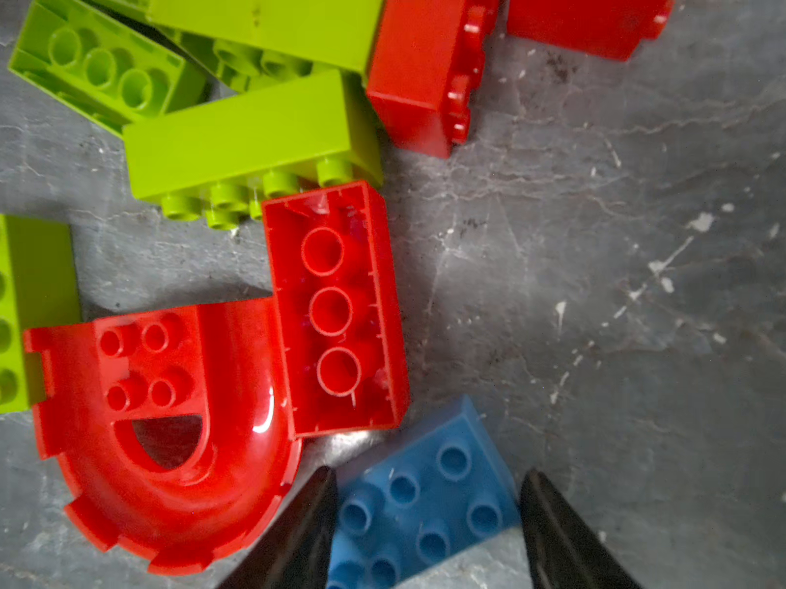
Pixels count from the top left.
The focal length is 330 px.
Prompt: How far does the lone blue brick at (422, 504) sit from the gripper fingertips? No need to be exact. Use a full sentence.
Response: From the fingertips, the distance to the lone blue brick at (422, 504) comes to 5 millimeters.

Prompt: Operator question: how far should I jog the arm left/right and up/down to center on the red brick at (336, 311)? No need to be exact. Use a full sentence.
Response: To point right at the red brick at (336, 311), I need to shift 27 millimeters to the left and 40 millimeters up.

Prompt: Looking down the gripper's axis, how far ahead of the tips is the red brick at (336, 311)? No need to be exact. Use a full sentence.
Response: Looking down the gripper's axis, the fingertips are behind the red brick at (336, 311) by 23 millimeters.

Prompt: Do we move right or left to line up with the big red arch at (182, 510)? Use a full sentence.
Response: To reach the big red arch at (182, 510), the hand has to go left.

